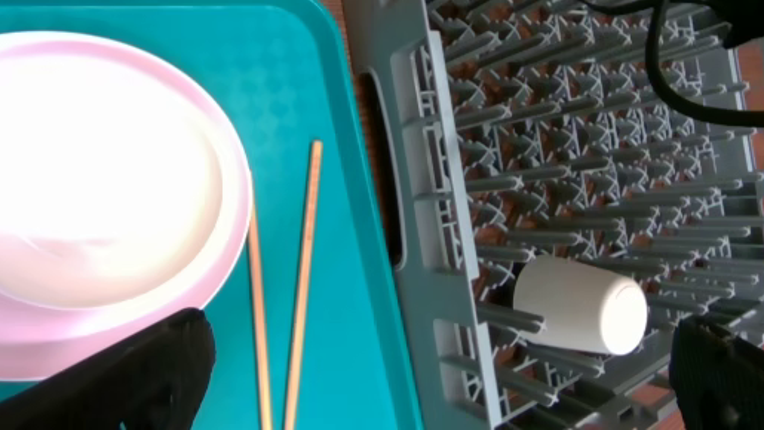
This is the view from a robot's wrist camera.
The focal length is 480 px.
The small white cup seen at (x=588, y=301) is the goal: which vertical direction on screen gets the teal plastic tray seen at (x=245, y=31) there? down
On which side of the small white cup does the gripper appear in the picture, right or left? left
Which direction, right or left, would a robot push the teal plastic tray seen at (x=245, y=31) to get it to the small white cup? right
Does a forward translation of 50 cm carry the gripper's fingertips past the point level with the teal plastic tray seen at (x=245, y=31)? yes
Would the fingertips overshoot the level of the small white cup were the gripper moved 9.2 cm forward along its axis? no
